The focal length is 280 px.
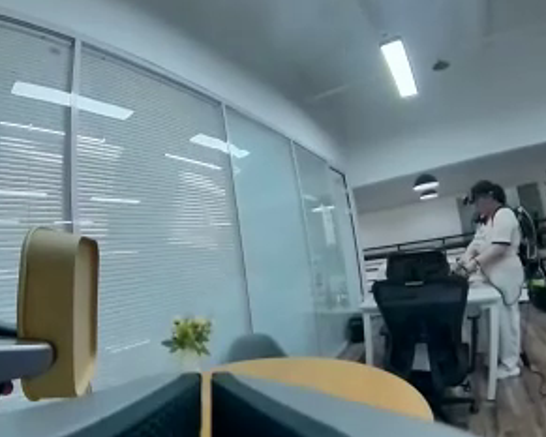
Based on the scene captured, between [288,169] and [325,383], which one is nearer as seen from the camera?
[325,383]

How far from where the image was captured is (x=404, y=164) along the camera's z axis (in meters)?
4.43

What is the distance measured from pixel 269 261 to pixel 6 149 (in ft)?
5.92

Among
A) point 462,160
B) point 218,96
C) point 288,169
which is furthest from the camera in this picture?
point 462,160

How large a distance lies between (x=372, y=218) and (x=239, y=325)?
18.650 ft

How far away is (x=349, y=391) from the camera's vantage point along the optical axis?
35.16 inches

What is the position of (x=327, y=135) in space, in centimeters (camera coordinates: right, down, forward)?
(83.4, -123.1, 427.5)

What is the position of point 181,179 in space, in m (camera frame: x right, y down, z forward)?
(-0.512, -0.229, 1.534)

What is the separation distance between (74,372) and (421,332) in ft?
5.82

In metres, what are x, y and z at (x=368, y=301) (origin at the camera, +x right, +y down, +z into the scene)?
(0.819, 0.679, 2.353)

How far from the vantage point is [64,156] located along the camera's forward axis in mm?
964

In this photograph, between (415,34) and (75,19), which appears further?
(415,34)

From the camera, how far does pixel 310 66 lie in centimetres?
347.8

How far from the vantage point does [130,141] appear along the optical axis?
1275mm

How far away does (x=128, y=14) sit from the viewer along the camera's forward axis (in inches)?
55.94

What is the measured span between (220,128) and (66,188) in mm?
1244

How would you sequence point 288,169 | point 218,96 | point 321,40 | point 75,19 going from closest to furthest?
point 75,19 → point 218,96 → point 288,169 → point 321,40

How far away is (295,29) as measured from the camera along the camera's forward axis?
9.395ft

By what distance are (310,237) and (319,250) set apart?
0.850ft

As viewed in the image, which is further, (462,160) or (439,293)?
(462,160)

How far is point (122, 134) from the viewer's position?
1.24m

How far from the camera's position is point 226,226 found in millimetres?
1801

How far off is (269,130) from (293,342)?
1.90 m
